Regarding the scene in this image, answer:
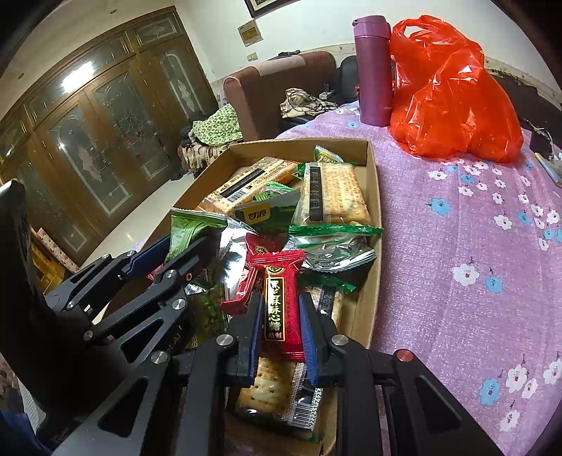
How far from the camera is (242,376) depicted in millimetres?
64

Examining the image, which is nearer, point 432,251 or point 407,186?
point 432,251

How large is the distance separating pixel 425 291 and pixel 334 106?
1.469 m

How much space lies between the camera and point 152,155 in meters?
2.417

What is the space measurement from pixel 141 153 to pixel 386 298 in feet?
10.243

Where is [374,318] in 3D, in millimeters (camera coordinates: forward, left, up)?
(101, -51, -40)

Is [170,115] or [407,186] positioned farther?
[170,115]

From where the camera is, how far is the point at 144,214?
2.257 meters

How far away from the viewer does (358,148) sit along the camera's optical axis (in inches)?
9.39

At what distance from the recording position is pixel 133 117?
197.8cm

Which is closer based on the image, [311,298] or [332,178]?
[311,298]

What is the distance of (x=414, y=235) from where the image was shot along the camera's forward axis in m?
0.167

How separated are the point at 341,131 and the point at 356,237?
0.249 meters

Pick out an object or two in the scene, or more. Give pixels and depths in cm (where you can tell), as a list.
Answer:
- cardboard box (373,210)
- purple tablecloth (474,245)
- red candy packet (281,298): 11.5 cm

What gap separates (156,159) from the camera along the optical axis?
8.166ft

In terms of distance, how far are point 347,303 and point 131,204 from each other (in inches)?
123.32

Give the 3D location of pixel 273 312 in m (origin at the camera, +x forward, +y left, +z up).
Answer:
(0.112, 0.002, -0.038)

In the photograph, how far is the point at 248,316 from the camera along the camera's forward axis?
96mm
